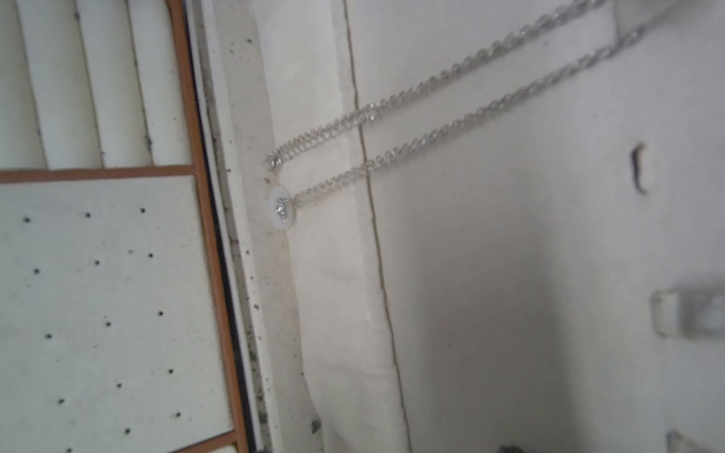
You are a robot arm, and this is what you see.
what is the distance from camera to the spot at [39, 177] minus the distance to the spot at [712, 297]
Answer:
58 millimeters.
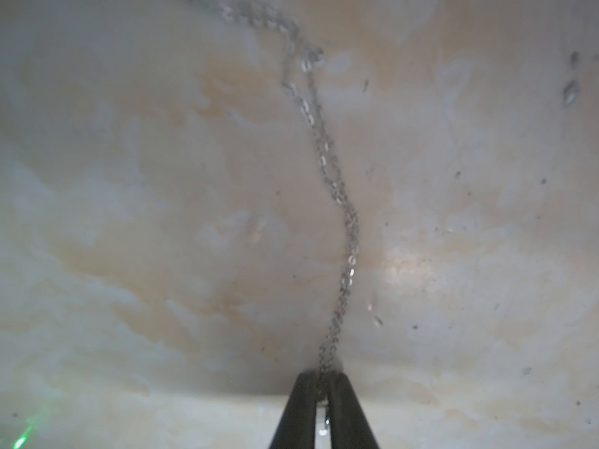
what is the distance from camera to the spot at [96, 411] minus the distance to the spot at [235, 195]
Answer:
27 millimeters.
